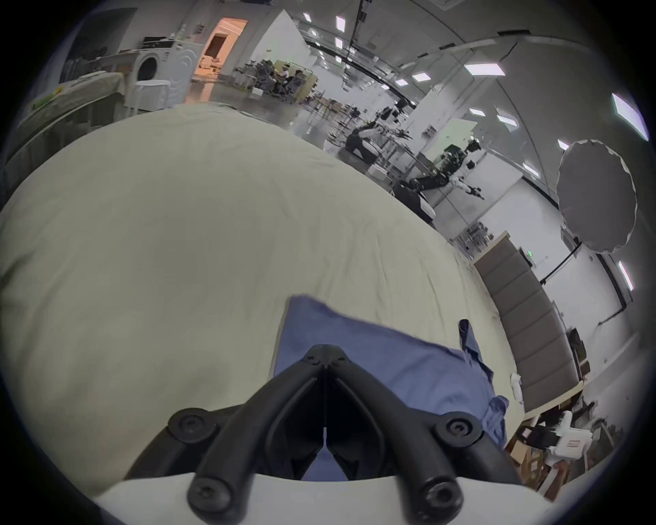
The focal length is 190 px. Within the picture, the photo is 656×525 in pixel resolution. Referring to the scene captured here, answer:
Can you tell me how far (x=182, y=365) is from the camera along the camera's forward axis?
4.77 inches

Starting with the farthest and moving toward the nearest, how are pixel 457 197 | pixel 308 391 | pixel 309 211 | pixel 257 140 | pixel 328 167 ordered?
1. pixel 457 197
2. pixel 328 167
3. pixel 257 140
4. pixel 309 211
5. pixel 308 391

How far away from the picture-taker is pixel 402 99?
266.5 cm

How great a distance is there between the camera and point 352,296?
0.293 metres

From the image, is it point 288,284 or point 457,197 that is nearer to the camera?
point 288,284

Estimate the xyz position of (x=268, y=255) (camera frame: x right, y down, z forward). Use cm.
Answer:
(-8.0, -1.2, 25.4)

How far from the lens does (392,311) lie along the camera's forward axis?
0.325m

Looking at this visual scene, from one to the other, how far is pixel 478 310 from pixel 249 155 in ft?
3.236

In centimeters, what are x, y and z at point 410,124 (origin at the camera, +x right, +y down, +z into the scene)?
(246.6, -414.5, 447.4)

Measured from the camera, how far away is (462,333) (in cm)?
42.8

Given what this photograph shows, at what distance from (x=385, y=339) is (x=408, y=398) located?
0.099 m

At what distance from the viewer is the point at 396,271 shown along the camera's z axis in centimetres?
42.6

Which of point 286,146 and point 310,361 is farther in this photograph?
point 286,146

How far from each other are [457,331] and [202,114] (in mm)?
1054

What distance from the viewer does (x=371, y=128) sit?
3.159 m

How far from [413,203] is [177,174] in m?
2.553

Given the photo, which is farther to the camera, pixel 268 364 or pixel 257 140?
pixel 257 140

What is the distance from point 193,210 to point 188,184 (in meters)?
0.069

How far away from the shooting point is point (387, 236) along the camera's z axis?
520mm

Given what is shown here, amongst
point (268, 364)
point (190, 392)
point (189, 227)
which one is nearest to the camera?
point (190, 392)

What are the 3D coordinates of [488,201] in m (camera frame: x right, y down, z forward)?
(2.343, -0.904, 2.108)

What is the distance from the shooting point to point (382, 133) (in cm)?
314.5

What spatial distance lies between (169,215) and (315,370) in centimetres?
26.3
